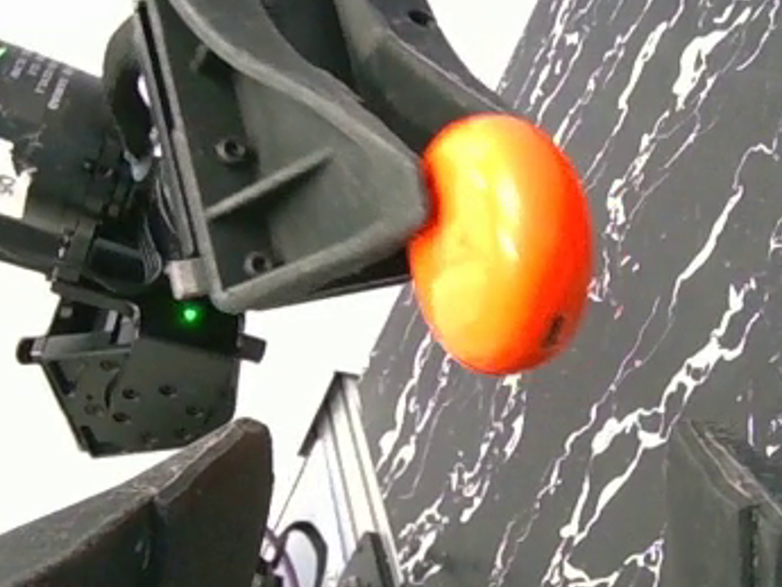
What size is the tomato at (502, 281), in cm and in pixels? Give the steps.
Physical size: about 4.8 cm
Endpoints: (502, 114), (502, 375)
Apparent size = 375 - 114 = 261 px
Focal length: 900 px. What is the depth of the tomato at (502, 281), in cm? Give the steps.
Distance from the camera = focal length * physical size / apparent size = 900 * 4.8 / 261 = 16.6 cm
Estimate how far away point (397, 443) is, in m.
0.652
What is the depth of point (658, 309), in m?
0.415
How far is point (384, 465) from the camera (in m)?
0.661
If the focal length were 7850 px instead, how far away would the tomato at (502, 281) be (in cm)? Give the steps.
Distance from the camera = focal length * physical size / apparent size = 7850 * 4.8 / 261 = 144.4 cm
